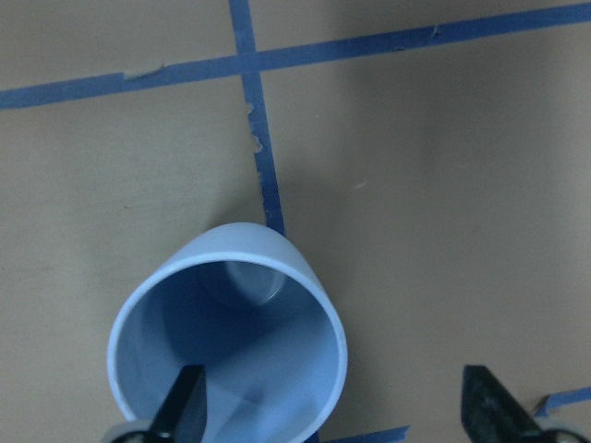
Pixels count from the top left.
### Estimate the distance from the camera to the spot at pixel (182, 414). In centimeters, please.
11.7cm

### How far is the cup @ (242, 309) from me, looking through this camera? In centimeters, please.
24.6cm

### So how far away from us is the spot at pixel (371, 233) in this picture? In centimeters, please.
24.7cm

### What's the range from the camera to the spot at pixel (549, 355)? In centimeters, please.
27.3cm

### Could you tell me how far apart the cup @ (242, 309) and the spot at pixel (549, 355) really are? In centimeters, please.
19.8cm

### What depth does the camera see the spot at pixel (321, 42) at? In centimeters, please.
22.3cm

